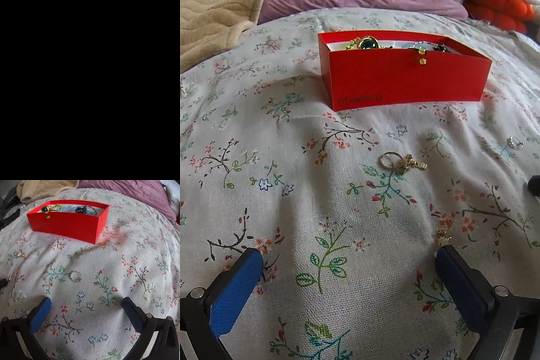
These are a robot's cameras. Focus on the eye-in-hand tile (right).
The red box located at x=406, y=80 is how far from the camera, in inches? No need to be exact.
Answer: The camera is 7 inches from the red box located at x=406, y=80.
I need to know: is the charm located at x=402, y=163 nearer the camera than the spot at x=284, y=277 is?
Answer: No
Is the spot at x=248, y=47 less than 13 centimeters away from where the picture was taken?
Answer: No
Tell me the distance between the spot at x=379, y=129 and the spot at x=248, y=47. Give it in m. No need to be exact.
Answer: Close to 0.37 meters.
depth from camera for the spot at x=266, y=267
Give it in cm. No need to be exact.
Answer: Its depth is about 9 centimeters.
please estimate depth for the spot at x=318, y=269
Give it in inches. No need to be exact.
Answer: Roughly 4 inches from the viewpoint.
